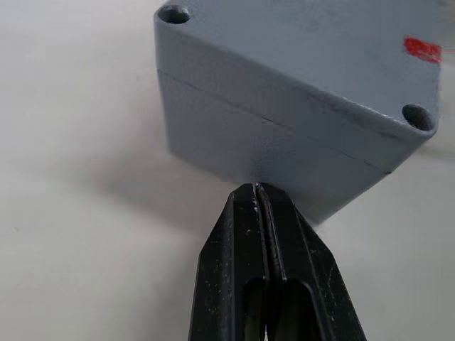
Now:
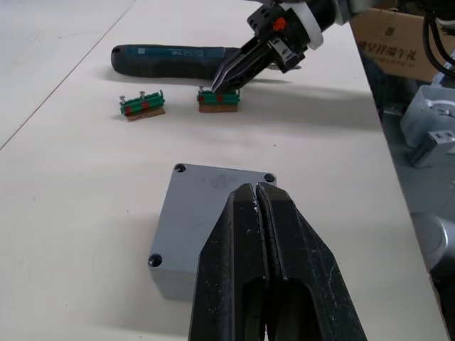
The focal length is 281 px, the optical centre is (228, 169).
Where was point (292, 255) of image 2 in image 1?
on the gripper
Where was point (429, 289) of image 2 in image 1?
out of view
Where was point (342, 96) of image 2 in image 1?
out of view
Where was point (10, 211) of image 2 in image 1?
out of view
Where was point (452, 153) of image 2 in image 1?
out of view
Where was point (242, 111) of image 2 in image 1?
out of view
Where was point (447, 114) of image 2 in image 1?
out of view
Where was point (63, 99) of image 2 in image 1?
out of view
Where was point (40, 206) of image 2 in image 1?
out of view
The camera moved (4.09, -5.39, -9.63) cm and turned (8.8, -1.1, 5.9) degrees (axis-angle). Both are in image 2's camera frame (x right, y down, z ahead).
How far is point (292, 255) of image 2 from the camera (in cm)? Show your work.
Same point in image 1: it moves with the camera, so can't triangulate
Estimated depth ~ 6.1 cm
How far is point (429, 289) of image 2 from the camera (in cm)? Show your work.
Same point in image 1: out of view, so can't triangulate
Estimated depth ~ 20.2 cm
